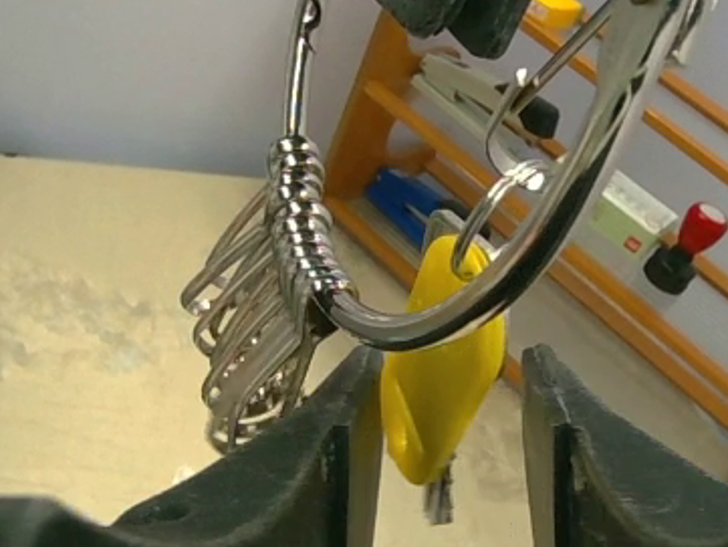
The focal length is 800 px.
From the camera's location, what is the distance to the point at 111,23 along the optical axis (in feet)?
2.363

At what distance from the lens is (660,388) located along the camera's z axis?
0.796 meters

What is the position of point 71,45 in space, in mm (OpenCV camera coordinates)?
(-254, -200, 725)

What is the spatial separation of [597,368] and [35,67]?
598 mm

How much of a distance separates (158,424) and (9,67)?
1.174 feet

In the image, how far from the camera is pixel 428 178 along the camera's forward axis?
0.843 m

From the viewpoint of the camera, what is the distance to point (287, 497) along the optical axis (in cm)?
7.9

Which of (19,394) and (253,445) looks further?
(19,394)

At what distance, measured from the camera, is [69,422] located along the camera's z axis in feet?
1.879

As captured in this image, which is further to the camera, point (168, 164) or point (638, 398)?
point (168, 164)

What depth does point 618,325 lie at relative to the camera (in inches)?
31.48

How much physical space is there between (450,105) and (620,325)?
0.287 metres

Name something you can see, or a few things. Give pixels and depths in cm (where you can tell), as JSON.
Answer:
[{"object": "silver keys", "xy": [255, 325]}, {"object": "yellow-headed key", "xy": [442, 366], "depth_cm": 13.4}, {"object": "keyring", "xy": [618, 103]}]

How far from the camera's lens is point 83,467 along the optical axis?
552 mm

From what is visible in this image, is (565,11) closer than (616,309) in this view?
Yes

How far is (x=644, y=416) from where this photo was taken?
75.8 cm

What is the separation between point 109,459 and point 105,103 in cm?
36.4

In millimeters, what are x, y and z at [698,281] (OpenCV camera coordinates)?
(300, 7, 681)
